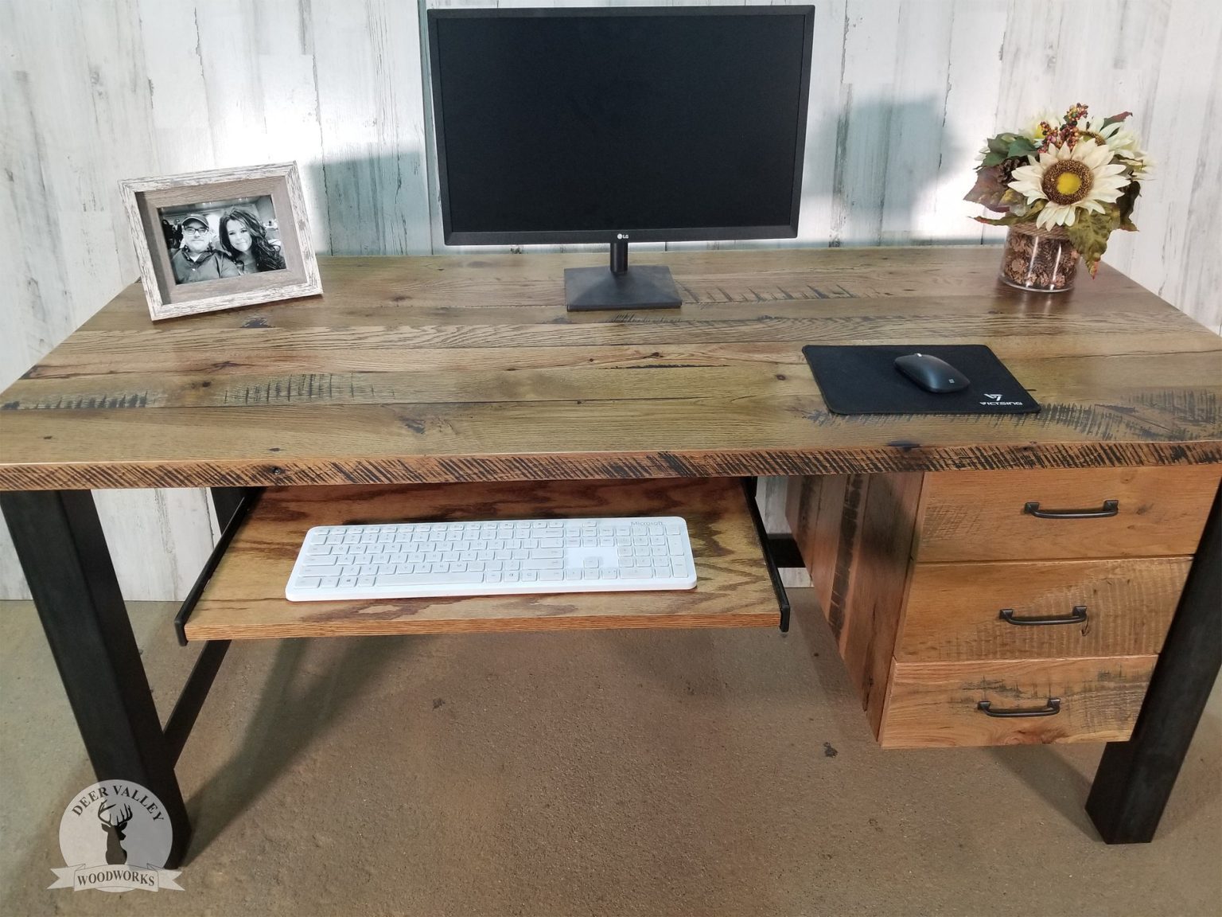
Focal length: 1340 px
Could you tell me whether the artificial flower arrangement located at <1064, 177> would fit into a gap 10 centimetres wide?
no

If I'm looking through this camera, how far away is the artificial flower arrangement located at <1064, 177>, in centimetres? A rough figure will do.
173 centimetres

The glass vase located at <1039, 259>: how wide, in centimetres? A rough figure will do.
10 centimetres

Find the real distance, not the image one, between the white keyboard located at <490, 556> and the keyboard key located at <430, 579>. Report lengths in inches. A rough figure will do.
3 inches

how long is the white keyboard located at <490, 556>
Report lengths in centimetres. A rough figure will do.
45 centimetres

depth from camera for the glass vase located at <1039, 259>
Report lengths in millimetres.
1824 millimetres

